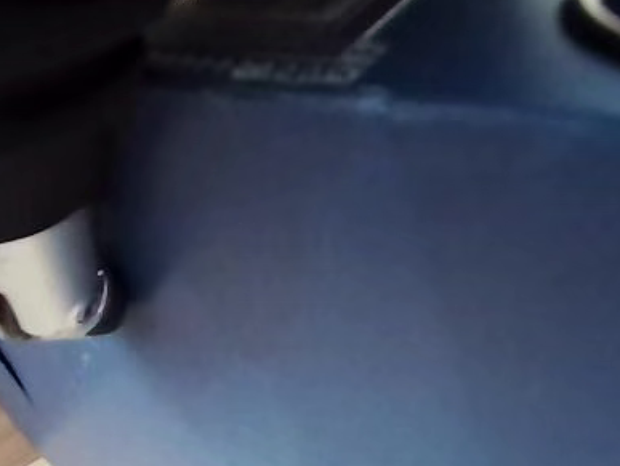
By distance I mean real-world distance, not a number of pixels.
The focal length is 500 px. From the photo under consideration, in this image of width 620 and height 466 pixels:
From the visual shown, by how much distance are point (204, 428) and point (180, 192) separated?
0.218 feet

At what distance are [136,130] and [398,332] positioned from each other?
44mm

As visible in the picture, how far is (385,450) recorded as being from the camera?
8.1 cm

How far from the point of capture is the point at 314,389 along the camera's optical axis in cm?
8.1

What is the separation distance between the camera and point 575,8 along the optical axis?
0.06 meters

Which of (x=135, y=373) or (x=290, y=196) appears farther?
(x=135, y=373)

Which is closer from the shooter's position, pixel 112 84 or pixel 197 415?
pixel 112 84

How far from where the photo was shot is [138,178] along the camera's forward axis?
7.5 centimetres

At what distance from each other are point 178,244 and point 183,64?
2.9cm

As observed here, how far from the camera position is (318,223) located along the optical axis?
0.202 feet

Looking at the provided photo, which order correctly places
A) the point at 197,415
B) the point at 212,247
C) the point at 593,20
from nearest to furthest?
the point at 593,20, the point at 212,247, the point at 197,415

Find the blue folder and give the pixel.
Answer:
(399,341)

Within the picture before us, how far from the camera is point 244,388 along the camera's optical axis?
0.307 ft

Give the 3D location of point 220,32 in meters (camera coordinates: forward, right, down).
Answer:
(0.069, -0.012, -0.028)

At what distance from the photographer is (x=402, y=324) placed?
0.06 metres

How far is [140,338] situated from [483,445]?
7.0cm

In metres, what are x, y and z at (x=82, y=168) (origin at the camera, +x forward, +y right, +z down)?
(0.067, -0.032, -0.009)

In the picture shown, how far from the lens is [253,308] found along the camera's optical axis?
78 mm
